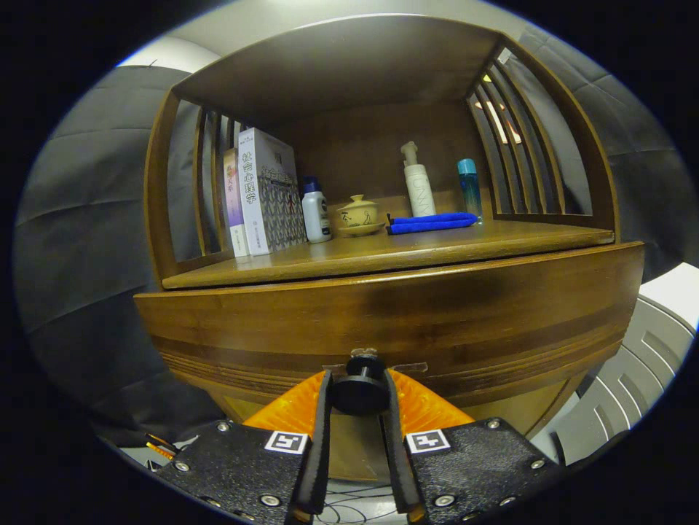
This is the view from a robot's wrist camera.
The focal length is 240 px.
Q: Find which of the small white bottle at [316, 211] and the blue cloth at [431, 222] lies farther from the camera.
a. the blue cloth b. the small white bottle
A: b.
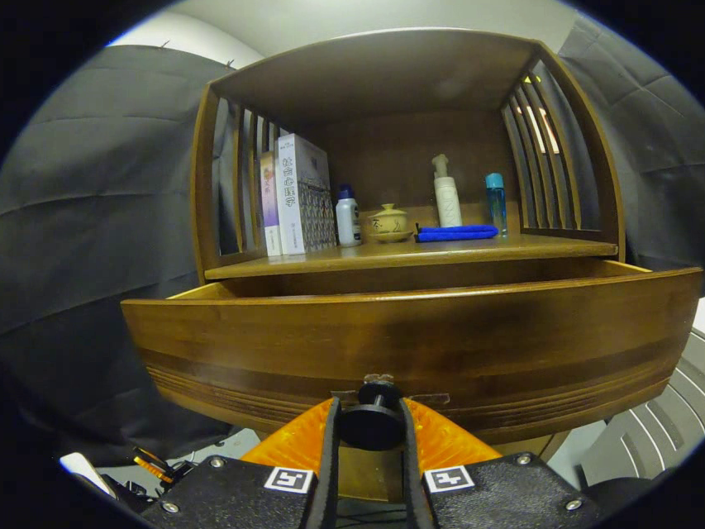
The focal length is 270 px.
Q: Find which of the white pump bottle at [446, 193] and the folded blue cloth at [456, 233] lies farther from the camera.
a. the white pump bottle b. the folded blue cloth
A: a.
